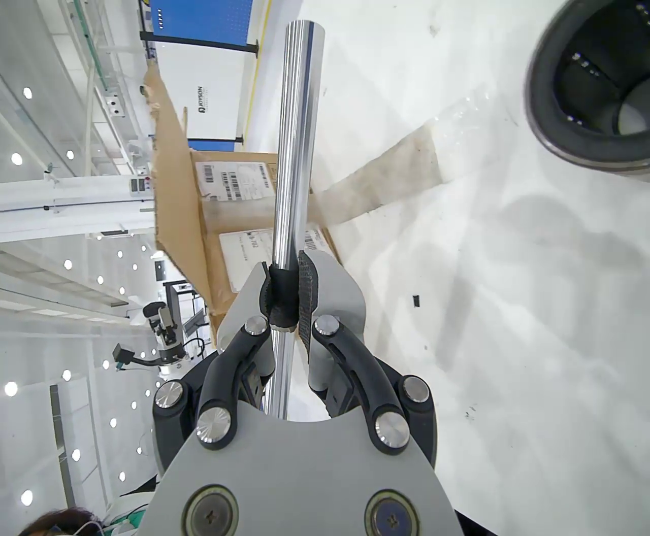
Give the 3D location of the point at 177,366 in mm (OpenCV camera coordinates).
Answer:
(-314, 252, 609)

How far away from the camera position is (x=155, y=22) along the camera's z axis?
7.004ft

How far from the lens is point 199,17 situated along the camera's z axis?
2160 millimetres

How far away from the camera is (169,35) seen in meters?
2.27

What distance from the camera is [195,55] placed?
2.52 m

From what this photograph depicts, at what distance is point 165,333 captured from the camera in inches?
23.16

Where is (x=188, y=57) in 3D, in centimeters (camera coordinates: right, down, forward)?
(-125.4, -225.0, 253.5)

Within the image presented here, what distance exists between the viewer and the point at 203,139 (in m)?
3.78

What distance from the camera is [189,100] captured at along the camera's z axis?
120.75 inches

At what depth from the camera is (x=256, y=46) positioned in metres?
2.51

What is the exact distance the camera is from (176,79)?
9.049 feet
